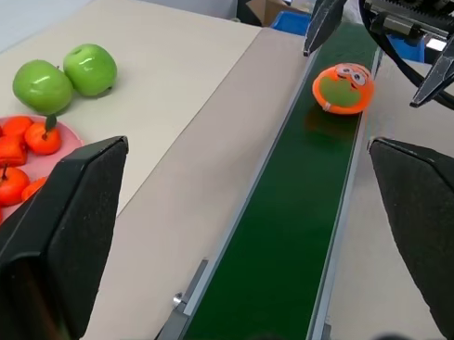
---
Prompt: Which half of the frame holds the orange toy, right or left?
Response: right

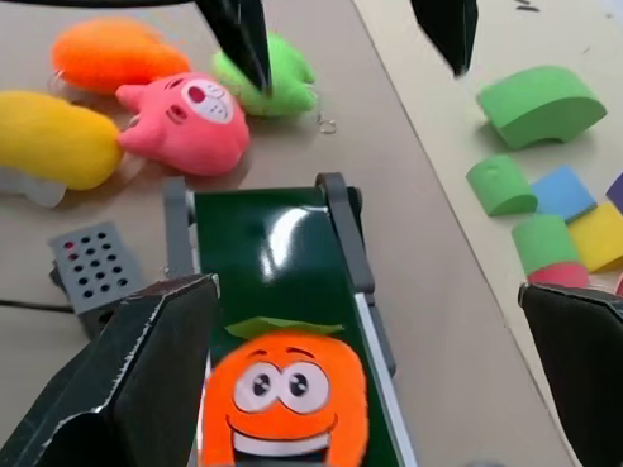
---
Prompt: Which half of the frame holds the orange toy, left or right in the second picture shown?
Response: left

